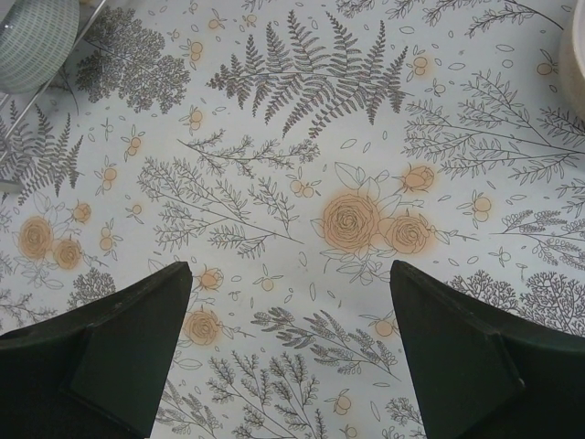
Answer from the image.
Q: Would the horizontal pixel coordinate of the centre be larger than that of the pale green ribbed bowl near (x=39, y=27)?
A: yes
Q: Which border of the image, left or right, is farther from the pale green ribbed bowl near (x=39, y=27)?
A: right
